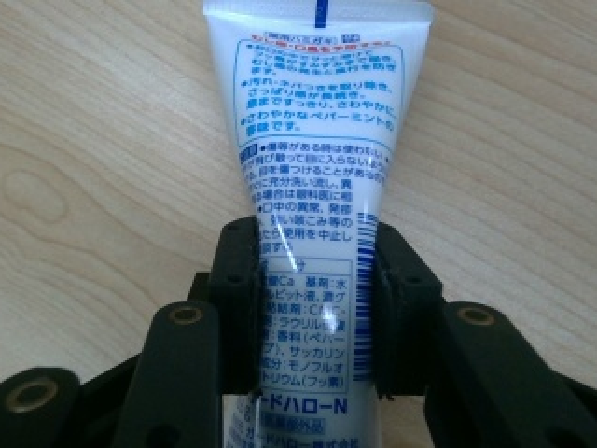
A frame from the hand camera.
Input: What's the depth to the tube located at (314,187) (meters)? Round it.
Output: about 0.08 meters
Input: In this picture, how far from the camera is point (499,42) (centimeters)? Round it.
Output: about 13 centimeters
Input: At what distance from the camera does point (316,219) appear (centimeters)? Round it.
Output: about 8 centimeters
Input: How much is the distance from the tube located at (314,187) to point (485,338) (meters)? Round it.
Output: about 0.04 meters
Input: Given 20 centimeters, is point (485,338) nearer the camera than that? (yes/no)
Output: yes
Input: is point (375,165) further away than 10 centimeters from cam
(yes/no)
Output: no
